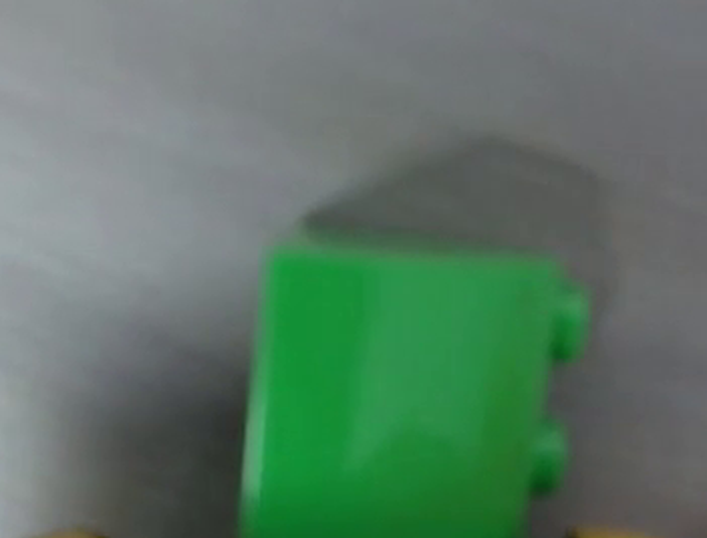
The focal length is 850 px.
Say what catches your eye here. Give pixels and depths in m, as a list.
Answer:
- loose green lego (405, 464): 0.073 m

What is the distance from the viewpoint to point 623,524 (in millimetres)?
105

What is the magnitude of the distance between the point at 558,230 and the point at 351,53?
0.033 metres

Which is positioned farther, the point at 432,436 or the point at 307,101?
the point at 307,101

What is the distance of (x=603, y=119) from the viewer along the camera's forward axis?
98mm

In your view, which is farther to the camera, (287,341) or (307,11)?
(307,11)

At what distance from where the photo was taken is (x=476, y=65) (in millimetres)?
97

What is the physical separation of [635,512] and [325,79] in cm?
6.9

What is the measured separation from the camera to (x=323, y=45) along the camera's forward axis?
97 mm

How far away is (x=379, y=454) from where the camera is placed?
72 millimetres

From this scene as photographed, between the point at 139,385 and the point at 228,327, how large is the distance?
0.014 meters

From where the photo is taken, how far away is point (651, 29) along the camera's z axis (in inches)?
3.81

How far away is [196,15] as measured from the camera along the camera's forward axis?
97 mm

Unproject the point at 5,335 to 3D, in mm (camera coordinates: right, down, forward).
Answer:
(-45, 10, 102)

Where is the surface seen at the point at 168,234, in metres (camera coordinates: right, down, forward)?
(-0.022, -0.004, 0.100)

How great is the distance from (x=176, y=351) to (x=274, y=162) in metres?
0.026

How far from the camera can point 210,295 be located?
101mm
